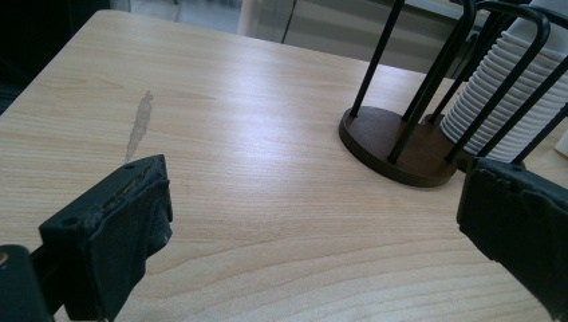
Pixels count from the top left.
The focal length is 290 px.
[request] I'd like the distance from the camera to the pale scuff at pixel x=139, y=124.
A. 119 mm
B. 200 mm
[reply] B
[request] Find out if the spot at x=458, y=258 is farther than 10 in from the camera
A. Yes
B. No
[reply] B
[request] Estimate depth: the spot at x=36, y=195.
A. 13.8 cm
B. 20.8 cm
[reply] A
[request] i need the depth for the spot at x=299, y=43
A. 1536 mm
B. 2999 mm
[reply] A
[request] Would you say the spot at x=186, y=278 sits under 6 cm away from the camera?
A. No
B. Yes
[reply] A
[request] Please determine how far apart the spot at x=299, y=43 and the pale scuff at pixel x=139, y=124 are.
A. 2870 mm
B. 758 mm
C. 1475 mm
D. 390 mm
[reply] C
